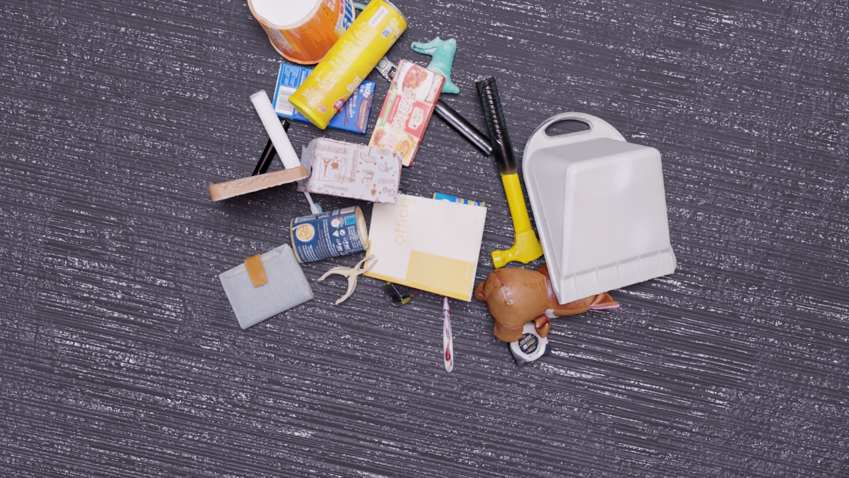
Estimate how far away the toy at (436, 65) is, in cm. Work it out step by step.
Opposite edges: (452, 37), (452, 93)
True span ≈ 9.1 cm
Span in the image = 93 - 37 = 56 px
Focal length ≈ 610 px
Depth = focal length · true span / span in the image = 610 · 9.1 / 56 = 99.1 cm
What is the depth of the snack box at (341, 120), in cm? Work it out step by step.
Opposite edges: (275, 88), (370, 108)
True span ≈ 16.0 cm
Span in the image = √((370 - 275)² + (108 - 88)²) = 97 px
Depth = focal length · true span / span in the image = 610 · 16.0 / 97 = 100.6 cm
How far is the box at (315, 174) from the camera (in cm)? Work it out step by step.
Opposite edges: (209, 186), (398, 189)
True span ≈ 27.8 cm
Span in the image = √((398 - 209)² + (189 - 186)²) = 189 px
Depth = focal length · true span / span in the image = 610 · 27.8 / 189 = 89.7 cm
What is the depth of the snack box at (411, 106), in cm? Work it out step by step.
Opposite edges: (439, 74), (403, 165)
True span ≈ 15.7 cm
Span in the image = √((439 - 403)² + (165 - 74)²) = 98 px
Depth = focal length · true span / span in the image = 610 · 15.7 / 98 = 97.7 cm
